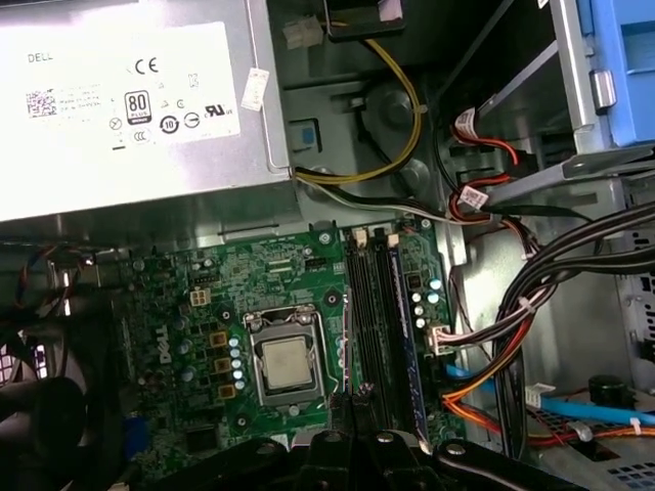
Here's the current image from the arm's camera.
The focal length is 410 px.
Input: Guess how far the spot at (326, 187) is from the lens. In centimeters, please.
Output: 27.8 cm
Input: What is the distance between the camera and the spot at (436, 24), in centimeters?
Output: 22.8 cm
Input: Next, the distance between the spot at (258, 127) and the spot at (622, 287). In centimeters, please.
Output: 31.3 cm
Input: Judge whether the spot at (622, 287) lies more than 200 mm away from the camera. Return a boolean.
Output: true
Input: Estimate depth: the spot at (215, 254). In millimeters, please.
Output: 286 mm
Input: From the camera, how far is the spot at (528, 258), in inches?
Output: 9.9 in
